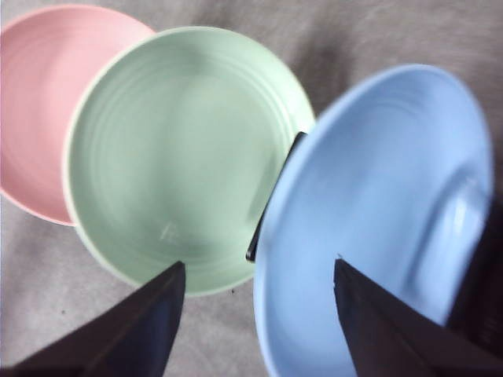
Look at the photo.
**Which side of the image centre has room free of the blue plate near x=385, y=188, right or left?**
left

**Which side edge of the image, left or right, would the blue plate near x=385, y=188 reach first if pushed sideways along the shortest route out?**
right

